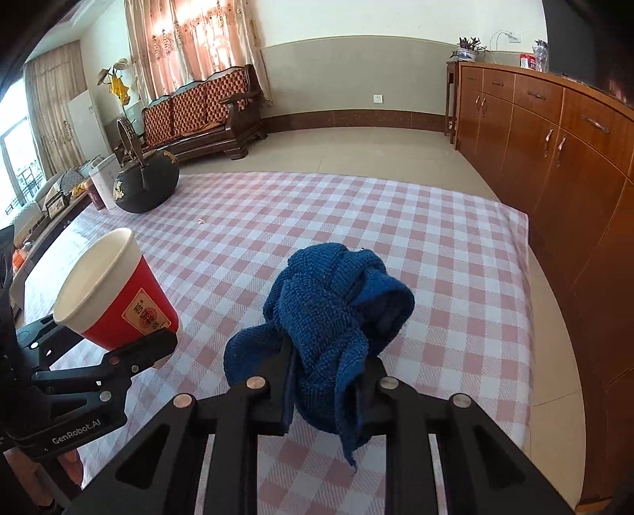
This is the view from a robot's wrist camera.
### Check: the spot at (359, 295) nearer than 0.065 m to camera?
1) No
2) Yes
1) No

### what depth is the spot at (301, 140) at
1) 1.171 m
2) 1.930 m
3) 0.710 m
2) 1.930 m

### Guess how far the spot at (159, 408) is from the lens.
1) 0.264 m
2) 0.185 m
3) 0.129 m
3) 0.129 m

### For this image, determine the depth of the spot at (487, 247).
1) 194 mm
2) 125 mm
1) 194 mm

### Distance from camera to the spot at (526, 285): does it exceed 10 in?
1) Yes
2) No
2) No

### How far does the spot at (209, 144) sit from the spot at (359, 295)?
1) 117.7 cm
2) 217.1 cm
2) 217.1 cm

